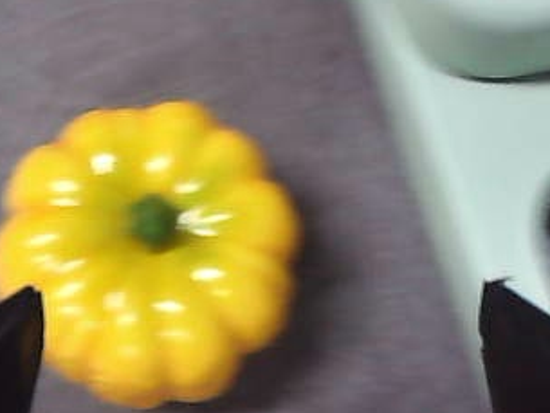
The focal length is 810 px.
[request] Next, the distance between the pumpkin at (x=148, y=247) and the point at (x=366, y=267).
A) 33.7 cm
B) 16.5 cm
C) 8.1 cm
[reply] C)
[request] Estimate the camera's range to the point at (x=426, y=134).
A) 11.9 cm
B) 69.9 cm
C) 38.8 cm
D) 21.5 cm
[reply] D)
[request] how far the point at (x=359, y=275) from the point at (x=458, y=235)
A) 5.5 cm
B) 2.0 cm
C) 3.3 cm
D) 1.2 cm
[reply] A)
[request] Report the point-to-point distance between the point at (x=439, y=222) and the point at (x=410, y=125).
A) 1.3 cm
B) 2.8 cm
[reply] B)
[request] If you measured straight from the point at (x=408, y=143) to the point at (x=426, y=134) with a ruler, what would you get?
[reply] 1.1 cm
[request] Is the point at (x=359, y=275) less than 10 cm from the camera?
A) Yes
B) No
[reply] B)
